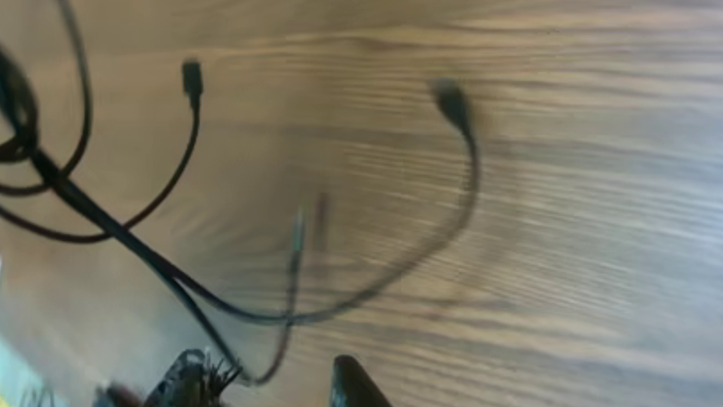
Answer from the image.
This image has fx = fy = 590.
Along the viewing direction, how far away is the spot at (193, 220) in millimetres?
538 mm
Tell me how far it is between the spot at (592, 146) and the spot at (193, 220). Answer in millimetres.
355 mm
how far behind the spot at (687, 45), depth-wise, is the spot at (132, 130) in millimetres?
329 mm
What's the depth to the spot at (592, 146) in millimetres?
321 mm
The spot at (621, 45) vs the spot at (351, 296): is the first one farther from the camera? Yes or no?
no
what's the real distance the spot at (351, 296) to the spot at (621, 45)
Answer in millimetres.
226 mm
